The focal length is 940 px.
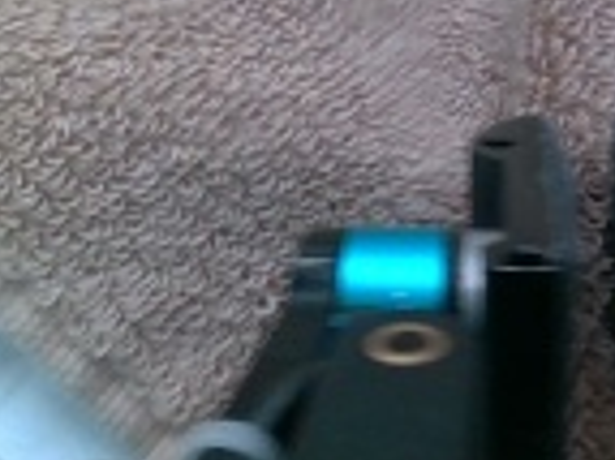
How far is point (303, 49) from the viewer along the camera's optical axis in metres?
0.11

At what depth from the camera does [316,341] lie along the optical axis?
0.08m

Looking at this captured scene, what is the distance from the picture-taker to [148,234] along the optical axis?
10.1 centimetres

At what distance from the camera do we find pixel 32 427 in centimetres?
10.0

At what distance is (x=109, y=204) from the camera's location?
0.10 metres

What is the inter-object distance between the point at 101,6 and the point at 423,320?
0.06 metres

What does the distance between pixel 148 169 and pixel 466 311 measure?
0.132 ft

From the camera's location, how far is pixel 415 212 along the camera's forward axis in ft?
0.33

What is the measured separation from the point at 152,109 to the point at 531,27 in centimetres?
4.7

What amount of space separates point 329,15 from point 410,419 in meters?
0.07

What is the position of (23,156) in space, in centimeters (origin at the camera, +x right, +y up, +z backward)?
(-2.8, 0.8, -10.2)

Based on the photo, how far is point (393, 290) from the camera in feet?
0.26

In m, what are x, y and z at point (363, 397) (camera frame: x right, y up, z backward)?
(0.004, -0.012, -0.067)

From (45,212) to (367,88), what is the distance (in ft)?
0.12

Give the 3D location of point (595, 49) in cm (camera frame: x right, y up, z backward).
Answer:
(3.6, 2.2, -11.1)

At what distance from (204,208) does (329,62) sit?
0.078 feet

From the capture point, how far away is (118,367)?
0.318ft

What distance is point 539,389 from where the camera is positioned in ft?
0.25
